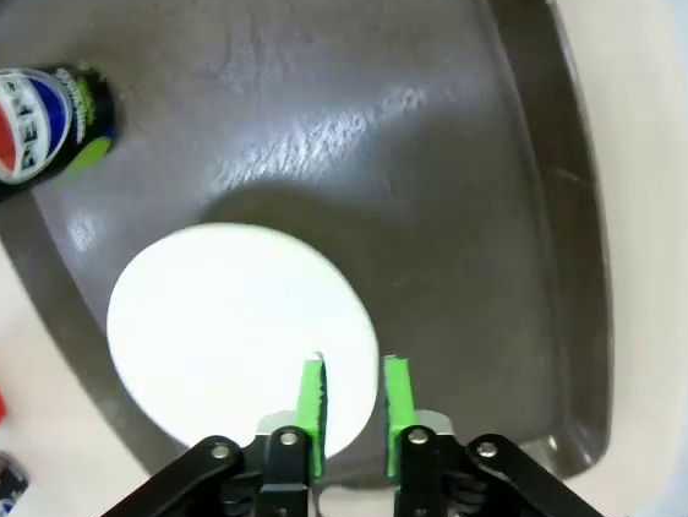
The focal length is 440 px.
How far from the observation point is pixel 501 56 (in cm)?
16.1

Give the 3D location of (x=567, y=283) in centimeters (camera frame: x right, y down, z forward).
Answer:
(10.8, 1.2, 19.7)

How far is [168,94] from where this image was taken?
17.9 centimetres

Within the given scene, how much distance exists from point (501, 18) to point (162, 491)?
0.624 ft

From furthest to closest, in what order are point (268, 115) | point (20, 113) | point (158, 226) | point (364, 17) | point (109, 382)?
point (109, 382)
point (158, 226)
point (268, 115)
point (364, 17)
point (20, 113)

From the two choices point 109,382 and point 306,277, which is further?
point 109,382

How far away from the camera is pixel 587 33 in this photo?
6.06 inches

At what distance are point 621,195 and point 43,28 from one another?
0.30 meters

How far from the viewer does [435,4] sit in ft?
0.51

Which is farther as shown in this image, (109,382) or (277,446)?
(109,382)

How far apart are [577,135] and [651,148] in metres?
0.06

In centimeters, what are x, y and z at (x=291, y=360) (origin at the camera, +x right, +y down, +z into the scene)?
(-1.9, 3.8, 16.2)

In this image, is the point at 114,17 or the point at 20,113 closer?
the point at 20,113

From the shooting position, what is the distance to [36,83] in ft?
0.44

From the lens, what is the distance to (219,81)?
17.5 cm

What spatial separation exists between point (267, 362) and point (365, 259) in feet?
0.22

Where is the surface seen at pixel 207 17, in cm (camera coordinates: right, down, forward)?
(-5.8, -10.2, 16.3)

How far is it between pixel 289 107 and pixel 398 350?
5.12 inches

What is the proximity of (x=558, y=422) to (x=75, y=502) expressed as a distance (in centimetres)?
45.1

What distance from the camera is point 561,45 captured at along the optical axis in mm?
138

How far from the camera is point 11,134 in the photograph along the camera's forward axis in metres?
0.12

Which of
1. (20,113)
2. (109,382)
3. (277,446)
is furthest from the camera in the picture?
(109,382)

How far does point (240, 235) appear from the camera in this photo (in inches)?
5.89
